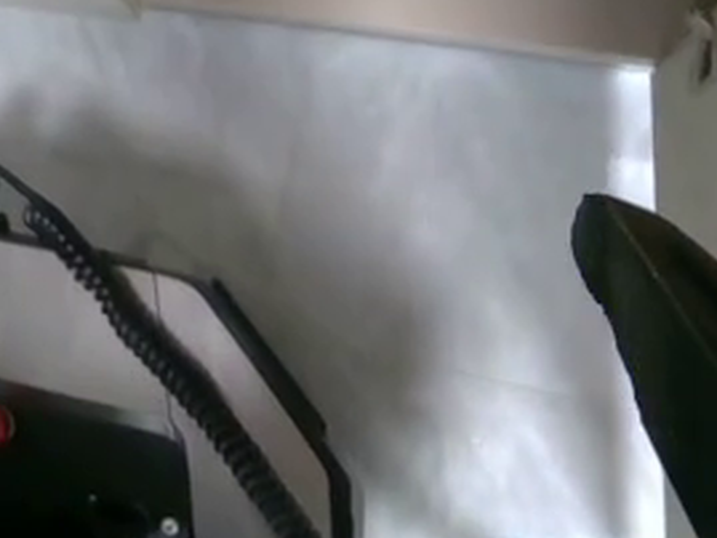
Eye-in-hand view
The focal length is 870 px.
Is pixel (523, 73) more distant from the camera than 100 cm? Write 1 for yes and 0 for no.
0

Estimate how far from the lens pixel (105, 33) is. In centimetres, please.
76 cm

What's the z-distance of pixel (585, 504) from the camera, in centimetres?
72 cm

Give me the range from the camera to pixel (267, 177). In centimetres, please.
75 cm

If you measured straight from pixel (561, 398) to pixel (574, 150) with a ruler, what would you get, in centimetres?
20 cm

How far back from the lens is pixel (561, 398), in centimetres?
72 cm

